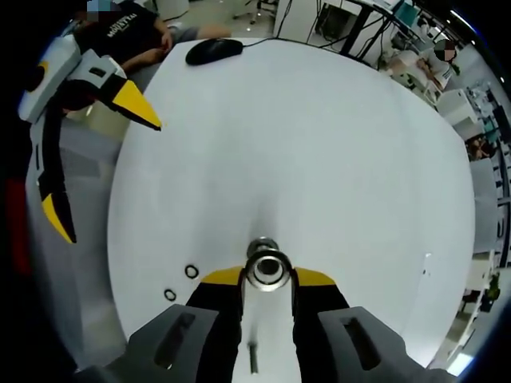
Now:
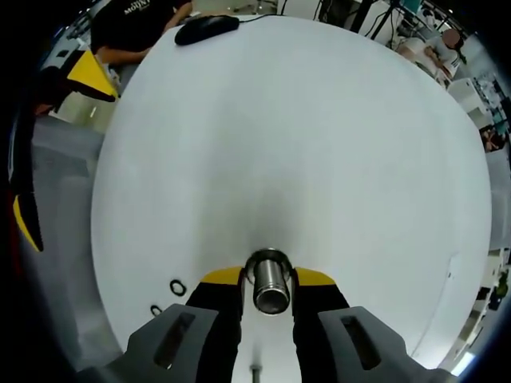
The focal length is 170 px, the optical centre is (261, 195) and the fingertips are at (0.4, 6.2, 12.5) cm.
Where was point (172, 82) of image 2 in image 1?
[185, 100]
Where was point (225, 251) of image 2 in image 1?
[226, 249]
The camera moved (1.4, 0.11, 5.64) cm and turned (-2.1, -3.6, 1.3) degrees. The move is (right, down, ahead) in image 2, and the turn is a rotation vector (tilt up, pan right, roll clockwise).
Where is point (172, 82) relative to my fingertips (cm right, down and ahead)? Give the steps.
Match in image 1: (185, 100)
Lens distortion: too large to triangulate
Estimated depth ≈ 16.3 cm
Right of the camera ≈ -11.6 cm
Down from the camera ≈ -14.7 cm
Offset = (right, down, depth) − fingertips = (-11.6, -14.7, 16.3) − (0.4, 6.2, 12.5) = (-12.0, -20.9, 3.8) cm
Would the fingertips close on that exact spot? no
